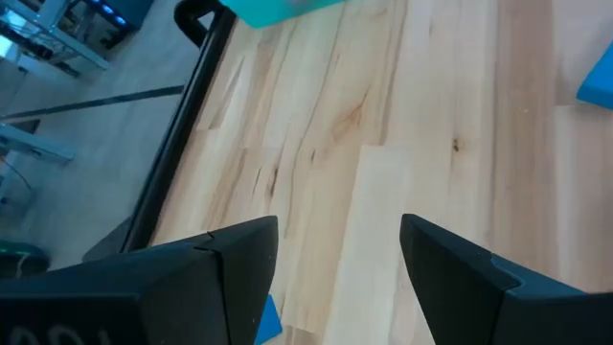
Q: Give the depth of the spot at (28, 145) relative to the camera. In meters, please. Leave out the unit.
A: 2.453
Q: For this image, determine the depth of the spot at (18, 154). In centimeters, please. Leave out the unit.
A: 276.7
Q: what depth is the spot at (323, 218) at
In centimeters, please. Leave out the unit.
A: 25.4
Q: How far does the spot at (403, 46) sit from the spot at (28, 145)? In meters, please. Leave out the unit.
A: 3.191
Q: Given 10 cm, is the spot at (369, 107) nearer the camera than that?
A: no
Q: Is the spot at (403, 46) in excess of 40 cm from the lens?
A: no
